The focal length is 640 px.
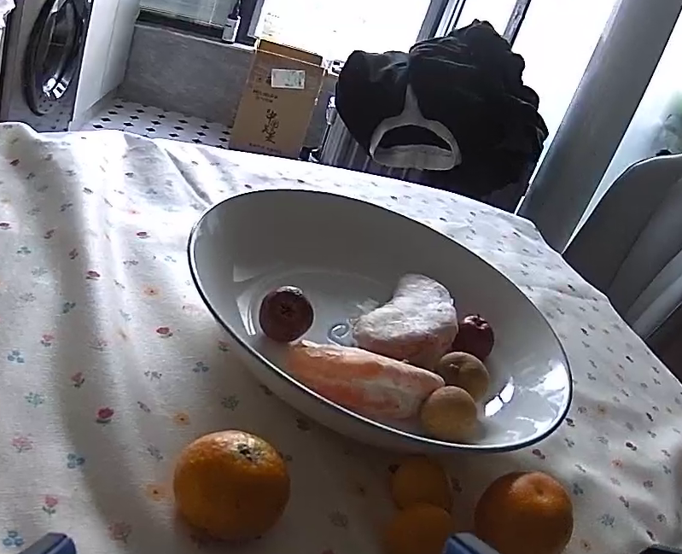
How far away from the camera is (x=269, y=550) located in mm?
210

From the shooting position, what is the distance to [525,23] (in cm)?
187.7

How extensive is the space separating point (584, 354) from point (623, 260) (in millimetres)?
943

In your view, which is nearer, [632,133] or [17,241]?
[17,241]

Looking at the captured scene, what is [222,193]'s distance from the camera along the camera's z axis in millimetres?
441

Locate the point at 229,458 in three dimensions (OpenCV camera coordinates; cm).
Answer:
(-3.6, 5.9, 19.9)

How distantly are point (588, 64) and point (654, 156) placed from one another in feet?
0.807

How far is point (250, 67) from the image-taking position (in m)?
2.635

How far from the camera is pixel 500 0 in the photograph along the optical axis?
210.7 cm

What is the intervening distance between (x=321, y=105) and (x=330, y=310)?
2.307m

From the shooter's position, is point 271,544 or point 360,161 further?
point 360,161

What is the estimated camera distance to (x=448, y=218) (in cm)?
56.0

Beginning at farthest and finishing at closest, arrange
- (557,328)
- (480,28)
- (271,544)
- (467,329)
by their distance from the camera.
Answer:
1. (480,28)
2. (557,328)
3. (467,329)
4. (271,544)

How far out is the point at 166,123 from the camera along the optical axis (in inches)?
102.51

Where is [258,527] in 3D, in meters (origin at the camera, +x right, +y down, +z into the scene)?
(-0.027, 0.084, 0.200)

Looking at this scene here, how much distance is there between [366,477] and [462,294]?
6.40 inches

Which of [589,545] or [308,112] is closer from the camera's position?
[589,545]

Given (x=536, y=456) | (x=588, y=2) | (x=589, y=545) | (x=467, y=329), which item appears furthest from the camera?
(x=588, y=2)

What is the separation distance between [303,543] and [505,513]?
82 mm

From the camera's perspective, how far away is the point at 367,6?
108.29 inches

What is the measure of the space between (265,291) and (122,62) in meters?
2.612

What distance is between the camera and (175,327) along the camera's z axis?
297 millimetres

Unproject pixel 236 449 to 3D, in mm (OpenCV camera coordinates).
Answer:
(-35, 57, 203)
